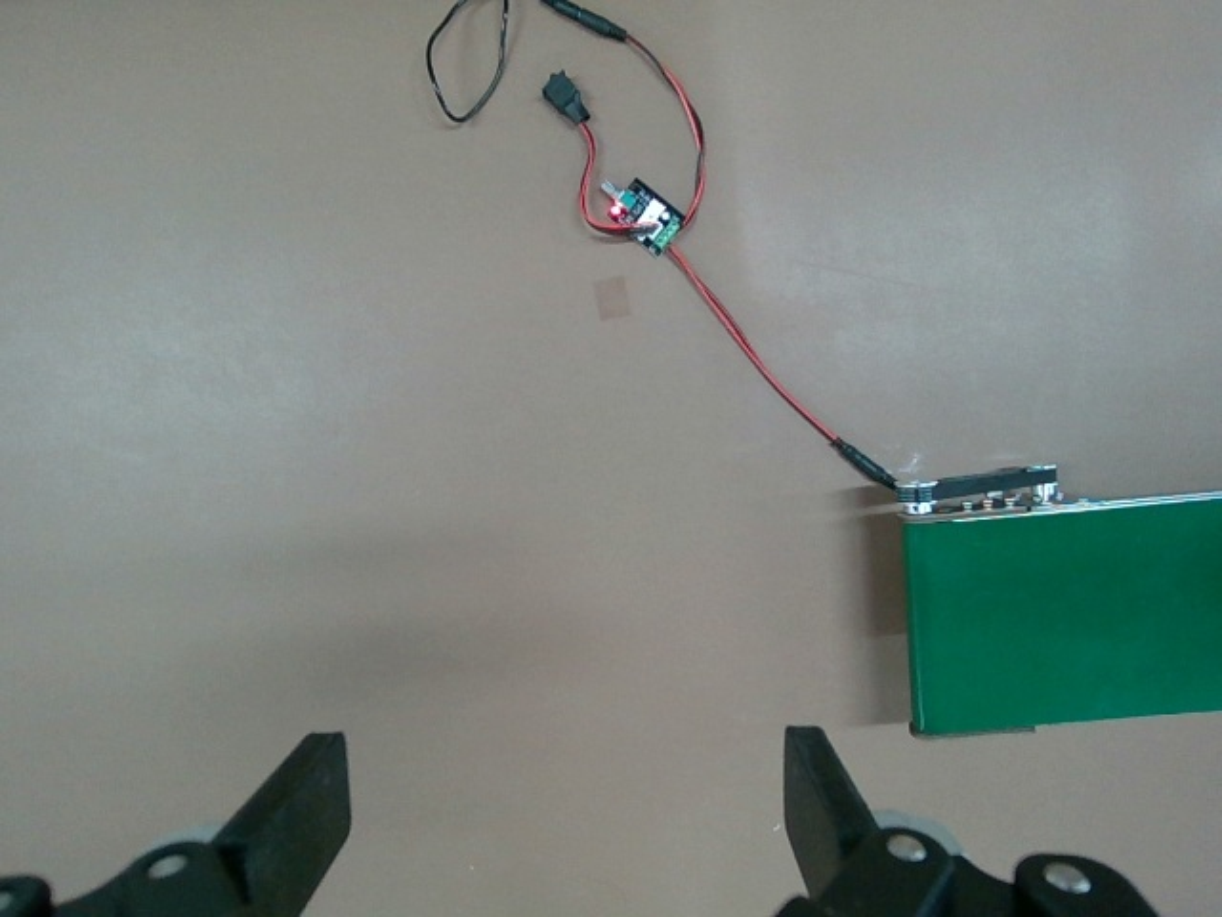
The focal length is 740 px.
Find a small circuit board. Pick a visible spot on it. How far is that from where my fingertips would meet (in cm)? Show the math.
Where the fingertips would meet: at (570, 746), depth ≈ 16.4 cm
Small circuit board: at (638, 205), depth ≈ 54.0 cm
Forward = object depth - fingertip depth = 54.0 - 16.4 = 37.6 cm
Right of the fingertips ≈ 2.6 cm
Down from the fingertips ≈ -25.3 cm
Distance = √(forward² + right² + down²) = √(37.6² + 2.6² + (-25.3)²) = 45.4 cm
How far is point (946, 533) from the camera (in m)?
0.50
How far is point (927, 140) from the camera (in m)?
0.54
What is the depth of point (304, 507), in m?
0.57
